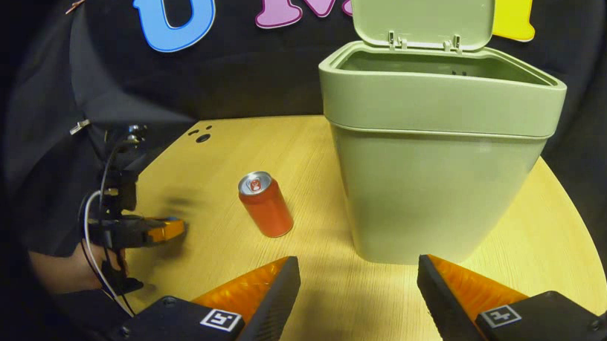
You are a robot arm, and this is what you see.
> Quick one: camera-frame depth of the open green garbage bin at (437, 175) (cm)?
16.6 centimeters
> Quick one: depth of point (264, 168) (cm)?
55.7 centimeters
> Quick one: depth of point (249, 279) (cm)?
11.8 centimeters
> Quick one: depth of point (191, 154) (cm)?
69.5 centimeters
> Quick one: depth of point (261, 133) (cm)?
70.1 centimeters
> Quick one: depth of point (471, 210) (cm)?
18.3 centimeters
